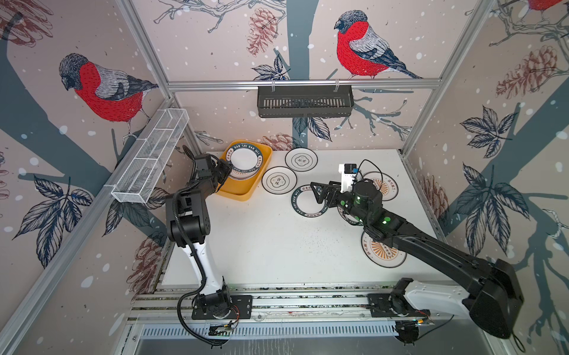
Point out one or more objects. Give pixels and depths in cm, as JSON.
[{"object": "black hanging wire basket", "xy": [337, 101], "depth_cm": 95.4}]
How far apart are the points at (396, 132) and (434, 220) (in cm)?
48.2
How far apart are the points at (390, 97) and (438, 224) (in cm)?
63.6
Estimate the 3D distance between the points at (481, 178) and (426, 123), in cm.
42.6
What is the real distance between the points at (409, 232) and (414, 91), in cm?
75.5
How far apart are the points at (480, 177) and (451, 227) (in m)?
0.268
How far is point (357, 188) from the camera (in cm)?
57.8
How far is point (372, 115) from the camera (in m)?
1.092
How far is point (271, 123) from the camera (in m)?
1.134
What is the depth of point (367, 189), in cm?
57.0
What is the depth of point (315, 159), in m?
1.184
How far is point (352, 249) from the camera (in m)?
0.874
